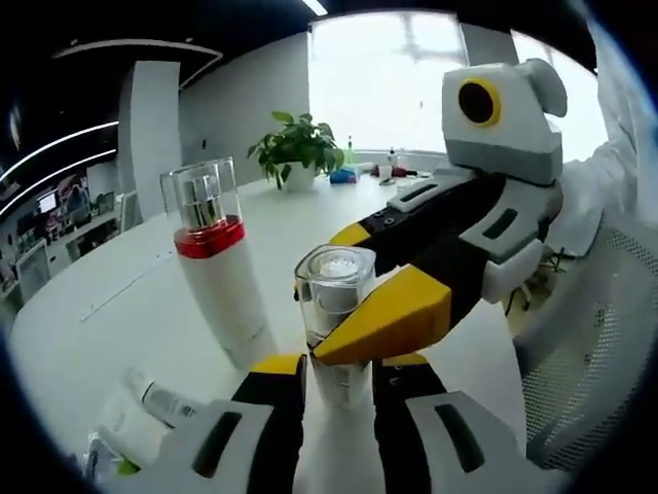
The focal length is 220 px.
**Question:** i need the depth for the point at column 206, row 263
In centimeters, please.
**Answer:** 10.1 centimeters.

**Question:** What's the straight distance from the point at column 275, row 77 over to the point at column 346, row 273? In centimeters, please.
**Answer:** 298.8 centimeters.

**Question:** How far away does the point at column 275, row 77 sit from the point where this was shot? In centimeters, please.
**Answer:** 204.6 centimeters.

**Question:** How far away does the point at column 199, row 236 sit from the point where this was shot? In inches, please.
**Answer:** 3.9 inches.

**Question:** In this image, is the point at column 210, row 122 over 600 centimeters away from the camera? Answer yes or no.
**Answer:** No.

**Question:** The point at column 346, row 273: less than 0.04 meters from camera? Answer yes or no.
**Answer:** No.

